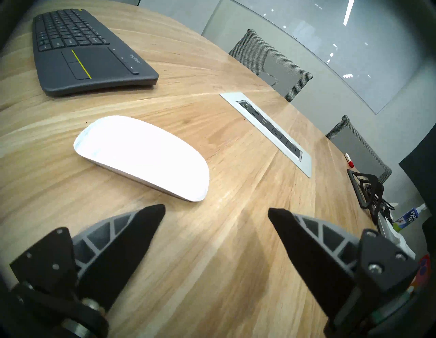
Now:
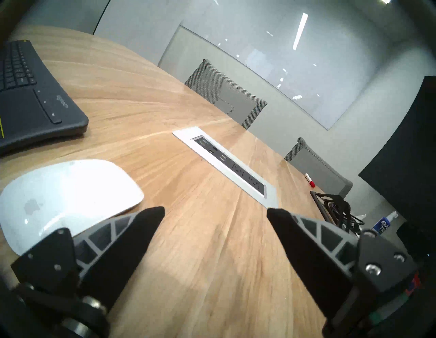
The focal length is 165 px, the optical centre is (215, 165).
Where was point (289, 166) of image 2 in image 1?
[329, 143]
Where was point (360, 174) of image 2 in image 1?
[400, 163]
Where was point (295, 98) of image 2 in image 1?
[346, 76]
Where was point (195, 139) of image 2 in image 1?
[239, 102]
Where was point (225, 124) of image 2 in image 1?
[268, 94]
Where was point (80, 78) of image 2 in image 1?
[140, 44]
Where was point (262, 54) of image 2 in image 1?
[310, 26]
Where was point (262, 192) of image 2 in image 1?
[298, 156]
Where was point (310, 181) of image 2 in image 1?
[349, 161]
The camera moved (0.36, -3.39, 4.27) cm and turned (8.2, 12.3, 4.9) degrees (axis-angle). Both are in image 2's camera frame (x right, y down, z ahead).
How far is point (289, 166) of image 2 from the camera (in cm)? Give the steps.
In image 1: (329, 143)
Lens distortion: too large to triangulate
Depth ≈ 78.2 cm
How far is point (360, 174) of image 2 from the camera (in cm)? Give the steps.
In image 1: (400, 163)
Lens distortion: too large to triangulate
Depth ≈ 98.4 cm
